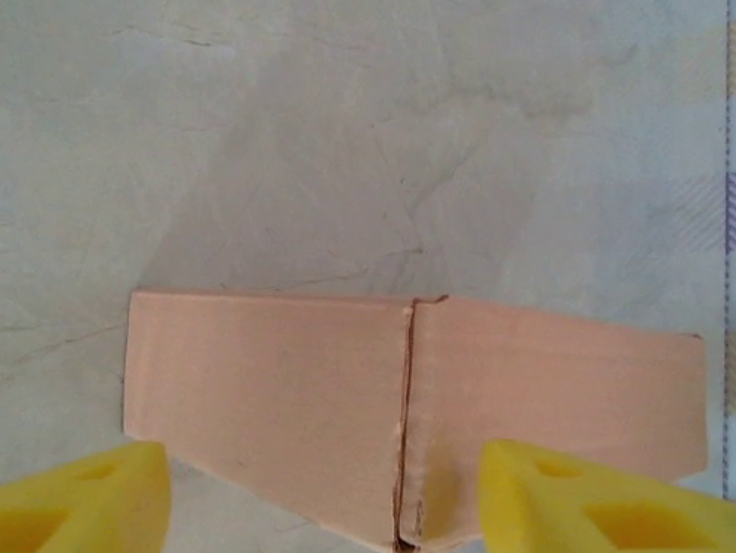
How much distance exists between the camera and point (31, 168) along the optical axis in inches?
5.51

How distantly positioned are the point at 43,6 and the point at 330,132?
0.341ft

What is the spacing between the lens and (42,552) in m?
0.059

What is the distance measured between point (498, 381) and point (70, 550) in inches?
2.88

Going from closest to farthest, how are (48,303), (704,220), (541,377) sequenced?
(541,377)
(48,303)
(704,220)

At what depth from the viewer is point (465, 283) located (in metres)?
0.280

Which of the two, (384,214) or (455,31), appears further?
(455,31)

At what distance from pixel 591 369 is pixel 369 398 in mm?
63

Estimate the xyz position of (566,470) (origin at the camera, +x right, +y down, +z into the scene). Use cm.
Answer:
(2.7, 2.6, 8.2)

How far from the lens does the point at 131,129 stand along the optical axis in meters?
0.159

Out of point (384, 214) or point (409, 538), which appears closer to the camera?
point (409, 538)

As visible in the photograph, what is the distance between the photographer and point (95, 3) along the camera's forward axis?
0.151m

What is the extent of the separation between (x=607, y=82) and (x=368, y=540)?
1.271 feet

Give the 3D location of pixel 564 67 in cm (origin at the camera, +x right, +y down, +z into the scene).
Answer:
(11.8, -12.6, 35.5)

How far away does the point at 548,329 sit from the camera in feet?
0.399

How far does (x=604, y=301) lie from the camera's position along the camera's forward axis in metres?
0.395

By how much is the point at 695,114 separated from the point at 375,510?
0.563 metres

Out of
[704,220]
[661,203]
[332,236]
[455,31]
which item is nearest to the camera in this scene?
[332,236]

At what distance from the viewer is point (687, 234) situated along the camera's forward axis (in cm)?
51.9

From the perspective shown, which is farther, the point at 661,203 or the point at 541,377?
the point at 661,203

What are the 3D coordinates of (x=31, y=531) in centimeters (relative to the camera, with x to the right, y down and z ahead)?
(-4.1, 3.1, 6.9)

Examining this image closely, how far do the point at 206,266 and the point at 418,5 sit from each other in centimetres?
15.6

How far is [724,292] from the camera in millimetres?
596
